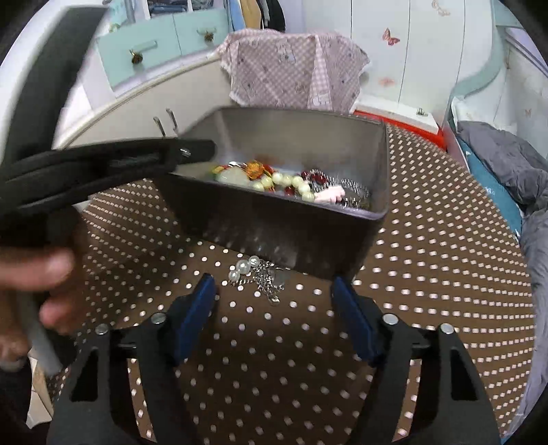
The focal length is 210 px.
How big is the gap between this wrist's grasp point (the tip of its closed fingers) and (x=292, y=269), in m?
0.015

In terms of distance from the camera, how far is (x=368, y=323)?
0.068m

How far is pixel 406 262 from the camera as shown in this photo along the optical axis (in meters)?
0.130

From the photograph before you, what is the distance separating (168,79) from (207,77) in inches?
8.37

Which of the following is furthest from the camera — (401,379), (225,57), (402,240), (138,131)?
(225,57)

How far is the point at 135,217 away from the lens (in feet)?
0.610

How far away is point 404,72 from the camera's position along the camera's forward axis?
0.955 meters

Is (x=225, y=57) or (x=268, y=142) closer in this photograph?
(x=268, y=142)

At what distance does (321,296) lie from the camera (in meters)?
0.125

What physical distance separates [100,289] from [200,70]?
3.089ft

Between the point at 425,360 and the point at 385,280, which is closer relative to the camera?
the point at 425,360

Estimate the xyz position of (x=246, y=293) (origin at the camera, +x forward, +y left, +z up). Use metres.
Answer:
(0.131, 0.018, -0.045)

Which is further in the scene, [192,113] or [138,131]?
[192,113]

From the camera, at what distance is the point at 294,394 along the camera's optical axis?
88 millimetres

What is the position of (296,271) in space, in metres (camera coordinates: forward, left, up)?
(0.137, -0.015, -0.032)

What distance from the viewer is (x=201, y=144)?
140 millimetres

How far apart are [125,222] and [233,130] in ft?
0.478

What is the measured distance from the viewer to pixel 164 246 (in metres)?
0.160

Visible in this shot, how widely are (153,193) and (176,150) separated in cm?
14.3

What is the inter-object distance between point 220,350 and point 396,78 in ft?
5.485

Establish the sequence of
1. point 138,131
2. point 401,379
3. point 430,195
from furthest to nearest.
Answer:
point 138,131 → point 430,195 → point 401,379

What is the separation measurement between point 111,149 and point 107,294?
0.459ft

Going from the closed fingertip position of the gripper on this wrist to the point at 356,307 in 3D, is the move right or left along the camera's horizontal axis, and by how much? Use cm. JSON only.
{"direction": "right", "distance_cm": 3.4}

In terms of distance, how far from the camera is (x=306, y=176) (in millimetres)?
180

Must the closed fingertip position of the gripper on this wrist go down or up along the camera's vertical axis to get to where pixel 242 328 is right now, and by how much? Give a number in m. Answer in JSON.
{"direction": "down", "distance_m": 0.027}

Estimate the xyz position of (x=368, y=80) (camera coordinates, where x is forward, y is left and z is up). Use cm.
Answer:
(114.2, -67.9, 102.2)

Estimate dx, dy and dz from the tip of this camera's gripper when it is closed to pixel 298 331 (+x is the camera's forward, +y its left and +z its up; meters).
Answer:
(-0.017, -0.014, -0.027)
